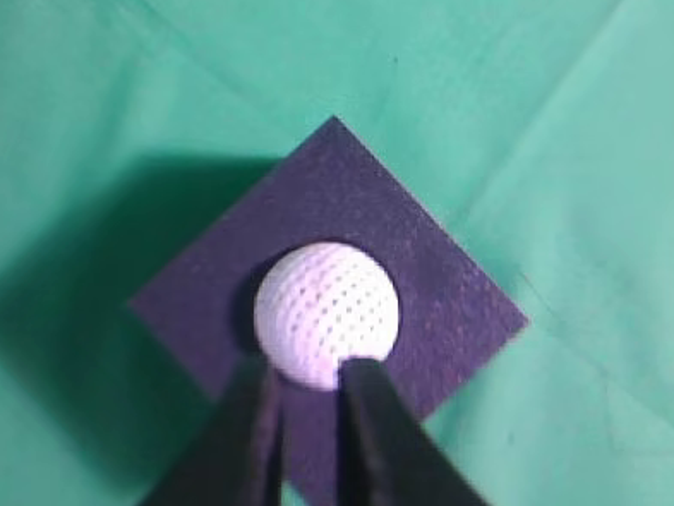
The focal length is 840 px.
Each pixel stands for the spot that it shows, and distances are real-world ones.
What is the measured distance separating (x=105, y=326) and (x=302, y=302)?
13.1 centimetres

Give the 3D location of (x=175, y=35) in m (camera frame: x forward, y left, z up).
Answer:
(0.318, 0.062, 0.084)

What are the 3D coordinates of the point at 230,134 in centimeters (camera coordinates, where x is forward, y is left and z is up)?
(31.7, 4.1, 4.5)

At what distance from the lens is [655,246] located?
32.0 cm

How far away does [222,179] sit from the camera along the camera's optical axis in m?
0.317

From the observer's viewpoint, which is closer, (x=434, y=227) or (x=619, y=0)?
(x=434, y=227)

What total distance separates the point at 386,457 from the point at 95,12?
0.274 metres

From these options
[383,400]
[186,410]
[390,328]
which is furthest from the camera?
[186,410]

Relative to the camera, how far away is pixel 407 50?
1.054ft

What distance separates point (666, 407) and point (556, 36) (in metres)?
0.143

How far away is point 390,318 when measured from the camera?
219 millimetres

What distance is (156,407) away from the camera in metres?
0.316

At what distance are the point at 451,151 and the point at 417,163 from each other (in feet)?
0.046

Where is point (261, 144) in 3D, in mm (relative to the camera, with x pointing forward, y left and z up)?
(318, 29, 41)

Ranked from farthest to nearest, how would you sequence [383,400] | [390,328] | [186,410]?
[186,410] > [390,328] > [383,400]

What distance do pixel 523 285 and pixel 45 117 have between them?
192 millimetres

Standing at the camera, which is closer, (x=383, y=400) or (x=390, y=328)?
(x=383, y=400)

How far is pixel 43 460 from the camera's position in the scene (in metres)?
0.315

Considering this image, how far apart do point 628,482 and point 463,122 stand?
5.63 inches

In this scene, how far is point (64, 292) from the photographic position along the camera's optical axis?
1.039 feet

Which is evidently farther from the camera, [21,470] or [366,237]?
[21,470]

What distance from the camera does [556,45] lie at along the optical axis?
322 millimetres

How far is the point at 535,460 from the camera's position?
12.50 inches
